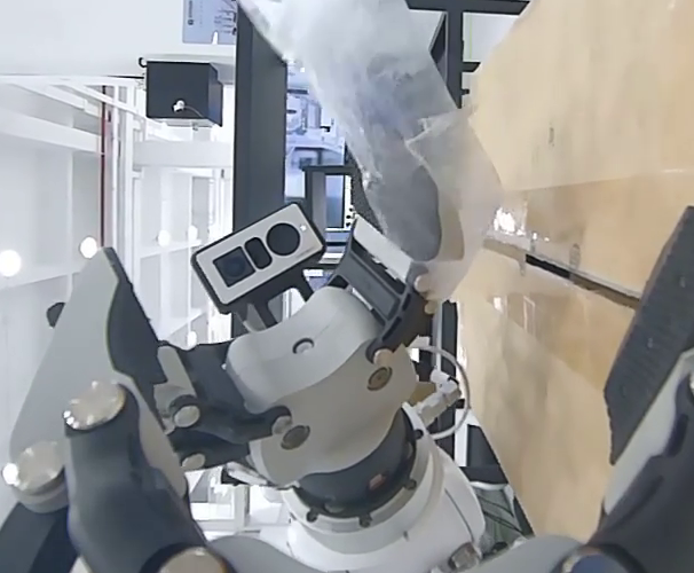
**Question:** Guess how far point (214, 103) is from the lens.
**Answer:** Maybe 3.839 meters.

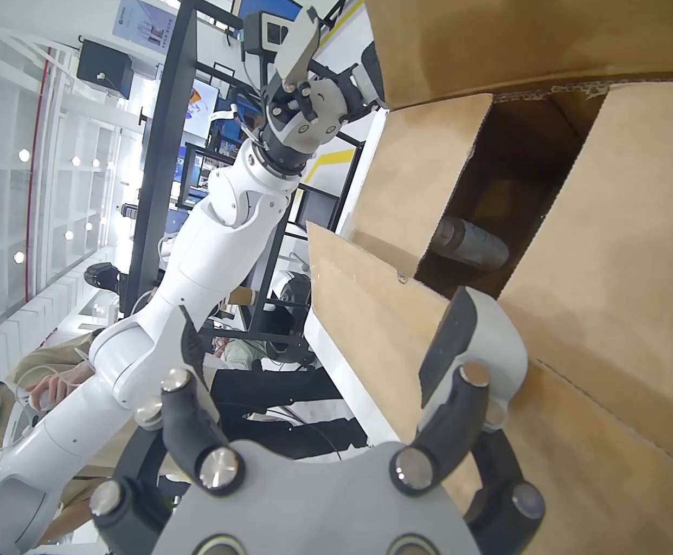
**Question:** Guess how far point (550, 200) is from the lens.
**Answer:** Maybe 0.264 meters.

